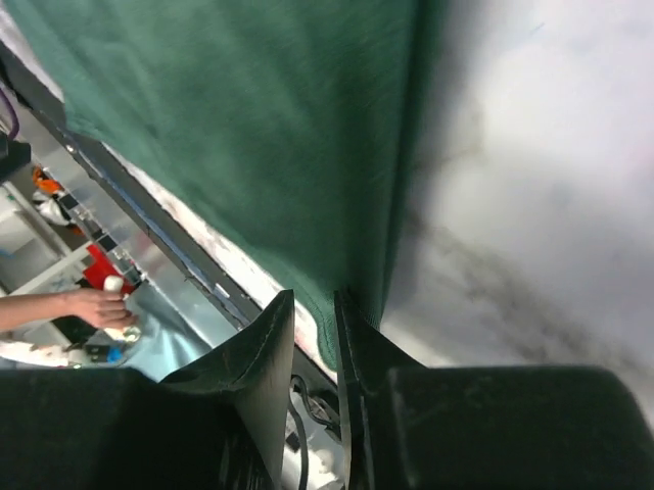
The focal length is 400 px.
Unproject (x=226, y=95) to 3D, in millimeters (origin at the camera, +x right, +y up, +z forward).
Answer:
(-32, 46, 122)

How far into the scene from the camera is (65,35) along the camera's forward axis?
0.184m

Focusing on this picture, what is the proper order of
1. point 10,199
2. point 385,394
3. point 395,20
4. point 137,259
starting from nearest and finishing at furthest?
point 385,394 < point 395,20 < point 137,259 < point 10,199

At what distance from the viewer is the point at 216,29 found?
0.103m

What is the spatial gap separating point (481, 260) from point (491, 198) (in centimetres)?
1.9

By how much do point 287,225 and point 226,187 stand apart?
37mm

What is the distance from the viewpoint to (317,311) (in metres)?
0.189

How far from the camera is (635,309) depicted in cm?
7.1

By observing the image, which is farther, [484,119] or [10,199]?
[10,199]

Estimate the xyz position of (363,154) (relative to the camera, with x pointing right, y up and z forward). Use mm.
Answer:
(8, 22, 96)

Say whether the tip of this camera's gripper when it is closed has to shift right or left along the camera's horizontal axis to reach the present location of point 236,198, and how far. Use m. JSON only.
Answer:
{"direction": "left", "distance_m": 0.034}

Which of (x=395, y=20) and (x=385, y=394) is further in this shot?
(x=395, y=20)

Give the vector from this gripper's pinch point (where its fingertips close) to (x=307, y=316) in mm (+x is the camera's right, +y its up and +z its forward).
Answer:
(-6, -19, 72)

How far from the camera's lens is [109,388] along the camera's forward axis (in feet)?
0.124

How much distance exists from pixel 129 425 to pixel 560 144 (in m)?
0.068

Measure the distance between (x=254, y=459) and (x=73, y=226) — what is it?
231.8cm

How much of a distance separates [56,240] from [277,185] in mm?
2226

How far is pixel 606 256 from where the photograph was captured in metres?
0.068

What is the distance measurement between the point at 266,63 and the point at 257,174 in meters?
0.049

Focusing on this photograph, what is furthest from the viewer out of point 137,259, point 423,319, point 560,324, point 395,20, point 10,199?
point 10,199

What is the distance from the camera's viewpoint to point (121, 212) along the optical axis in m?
0.464

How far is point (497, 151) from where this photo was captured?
0.228 ft

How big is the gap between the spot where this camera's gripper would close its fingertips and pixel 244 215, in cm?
5.4

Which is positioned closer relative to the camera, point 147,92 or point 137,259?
point 147,92

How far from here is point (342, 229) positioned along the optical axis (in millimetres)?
125

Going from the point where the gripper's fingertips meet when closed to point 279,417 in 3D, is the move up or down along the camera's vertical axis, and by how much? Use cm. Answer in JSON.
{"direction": "down", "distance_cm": 3.1}

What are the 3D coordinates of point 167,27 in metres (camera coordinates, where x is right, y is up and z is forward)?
(-0.049, 0.066, 0.119)
